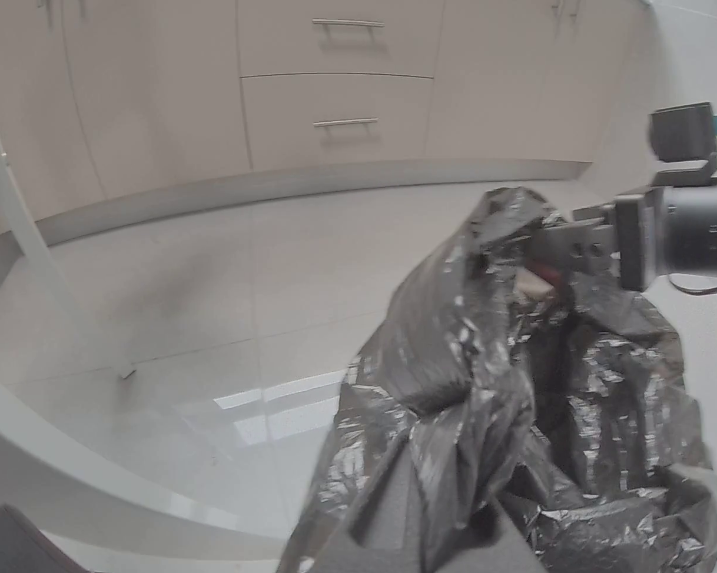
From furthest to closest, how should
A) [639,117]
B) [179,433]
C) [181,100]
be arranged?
1. [639,117]
2. [181,100]
3. [179,433]

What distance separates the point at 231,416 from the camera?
0.410 metres

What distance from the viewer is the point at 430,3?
20.16 inches

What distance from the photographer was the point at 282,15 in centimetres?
48.7

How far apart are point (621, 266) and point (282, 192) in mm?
831

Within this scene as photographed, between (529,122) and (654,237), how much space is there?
0.911 metres

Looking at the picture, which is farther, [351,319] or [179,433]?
[351,319]

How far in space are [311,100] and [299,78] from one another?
0.184 feet

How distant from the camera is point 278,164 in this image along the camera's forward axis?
0.718 metres

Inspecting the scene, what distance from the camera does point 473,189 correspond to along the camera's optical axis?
0.923 meters

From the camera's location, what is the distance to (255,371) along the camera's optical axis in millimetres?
463

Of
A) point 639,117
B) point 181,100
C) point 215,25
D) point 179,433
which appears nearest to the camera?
point 179,433

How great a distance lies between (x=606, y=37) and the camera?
1.920 feet

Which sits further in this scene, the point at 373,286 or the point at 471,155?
the point at 471,155

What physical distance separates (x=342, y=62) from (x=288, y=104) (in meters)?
0.151

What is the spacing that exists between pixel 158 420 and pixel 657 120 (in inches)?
24.14

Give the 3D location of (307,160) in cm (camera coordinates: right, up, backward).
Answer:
(-13.3, 30.8, -72.9)

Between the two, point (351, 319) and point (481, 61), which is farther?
point (481, 61)

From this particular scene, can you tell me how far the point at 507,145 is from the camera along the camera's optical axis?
824 mm

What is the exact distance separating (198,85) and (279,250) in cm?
39.8

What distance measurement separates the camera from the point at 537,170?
3.210ft

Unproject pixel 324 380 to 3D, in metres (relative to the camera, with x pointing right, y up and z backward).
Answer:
(-0.053, -0.139, -0.452)

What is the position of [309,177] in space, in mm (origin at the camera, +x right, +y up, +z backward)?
(-138, 294, -815)
